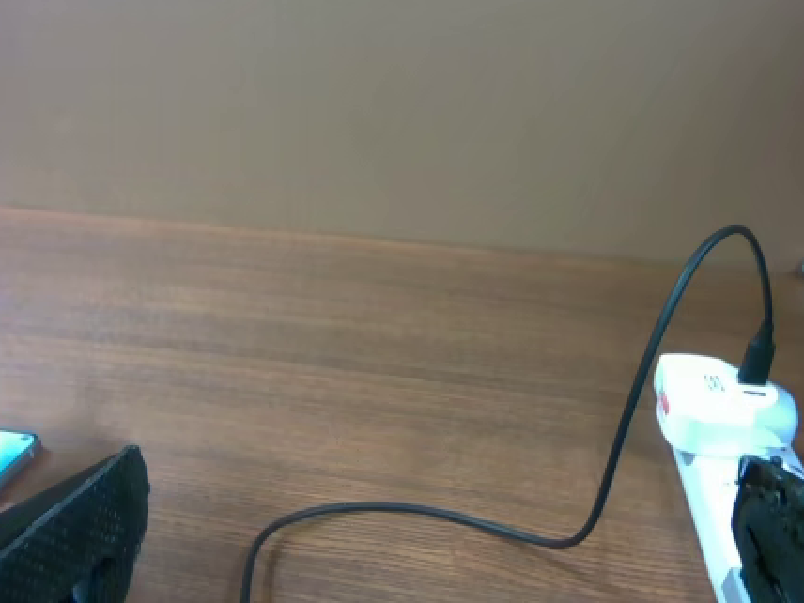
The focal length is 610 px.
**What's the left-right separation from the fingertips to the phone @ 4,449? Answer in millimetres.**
Left 244 millimetres

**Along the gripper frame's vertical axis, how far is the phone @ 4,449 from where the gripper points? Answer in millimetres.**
Down 162 millimetres

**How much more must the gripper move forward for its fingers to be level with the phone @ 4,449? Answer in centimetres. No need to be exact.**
19 centimetres

